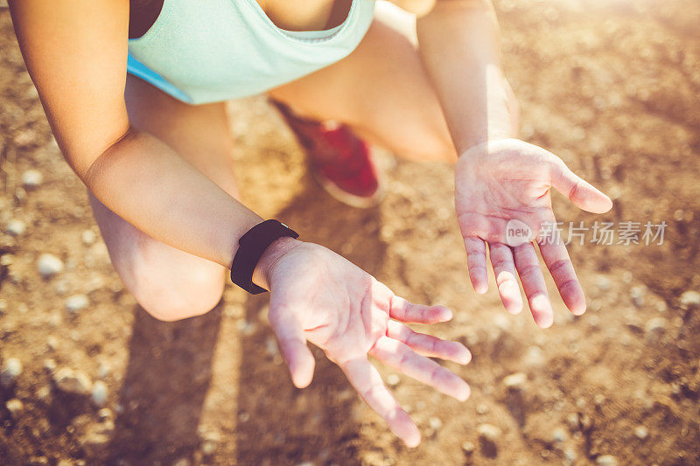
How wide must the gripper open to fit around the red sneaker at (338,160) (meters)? 0.077 m
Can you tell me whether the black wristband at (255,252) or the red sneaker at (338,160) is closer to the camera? the black wristband
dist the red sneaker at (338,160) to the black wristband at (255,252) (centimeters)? 33.0 cm
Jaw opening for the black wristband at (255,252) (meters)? 0.021 m
